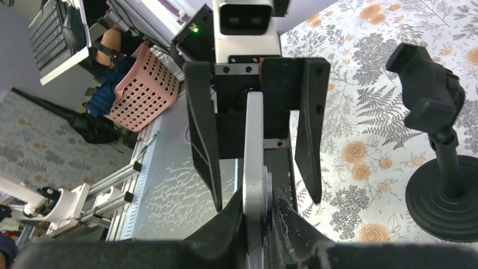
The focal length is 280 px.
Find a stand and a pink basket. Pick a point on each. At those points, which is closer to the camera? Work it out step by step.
Stand: at (460, 193), depth ≈ 32.7 cm
Pink basket: at (147, 90), depth ≈ 89.9 cm
Compare the depths: 32.7 < 89.9
Closer: stand
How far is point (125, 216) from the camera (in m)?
0.783
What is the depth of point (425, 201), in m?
0.353
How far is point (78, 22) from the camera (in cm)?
70.0
